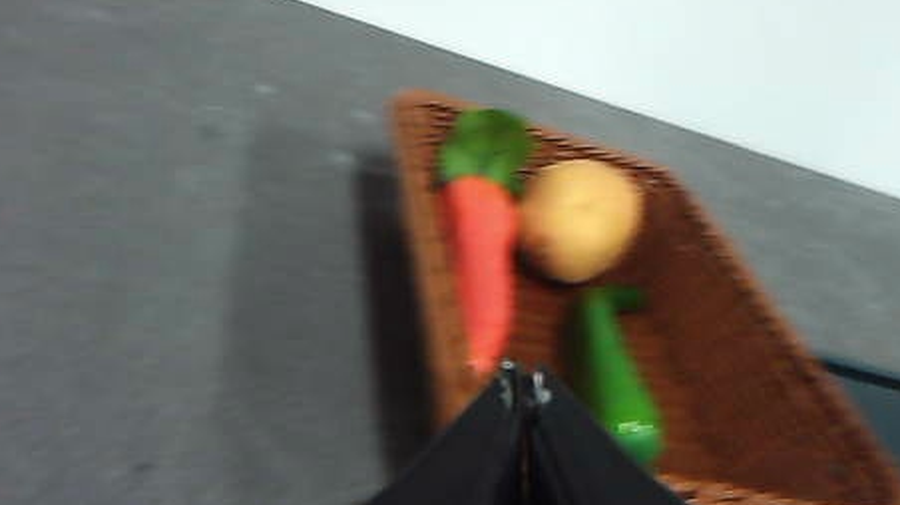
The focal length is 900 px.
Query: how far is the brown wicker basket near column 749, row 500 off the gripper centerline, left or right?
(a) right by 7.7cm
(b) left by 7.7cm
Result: (a)
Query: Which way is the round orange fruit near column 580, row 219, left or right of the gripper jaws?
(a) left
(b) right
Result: (b)
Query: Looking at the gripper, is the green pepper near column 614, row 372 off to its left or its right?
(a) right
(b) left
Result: (a)
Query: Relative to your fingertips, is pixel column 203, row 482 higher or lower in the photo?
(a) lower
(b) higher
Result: (a)
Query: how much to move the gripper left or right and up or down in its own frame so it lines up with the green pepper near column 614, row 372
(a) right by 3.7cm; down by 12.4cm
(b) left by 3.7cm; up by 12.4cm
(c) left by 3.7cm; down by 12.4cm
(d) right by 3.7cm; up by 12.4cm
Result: (a)
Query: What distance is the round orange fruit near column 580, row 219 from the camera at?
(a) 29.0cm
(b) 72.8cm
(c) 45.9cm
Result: (c)
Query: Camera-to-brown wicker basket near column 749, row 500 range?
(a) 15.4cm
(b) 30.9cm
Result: (b)
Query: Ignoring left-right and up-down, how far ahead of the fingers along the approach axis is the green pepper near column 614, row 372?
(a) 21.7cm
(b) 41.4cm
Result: (a)
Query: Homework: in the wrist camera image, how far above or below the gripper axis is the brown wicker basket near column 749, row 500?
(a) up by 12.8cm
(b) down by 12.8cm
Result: (b)
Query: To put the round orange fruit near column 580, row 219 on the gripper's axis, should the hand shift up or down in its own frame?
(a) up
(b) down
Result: (b)
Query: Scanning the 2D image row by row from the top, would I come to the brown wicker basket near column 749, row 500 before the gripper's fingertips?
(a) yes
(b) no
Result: (b)
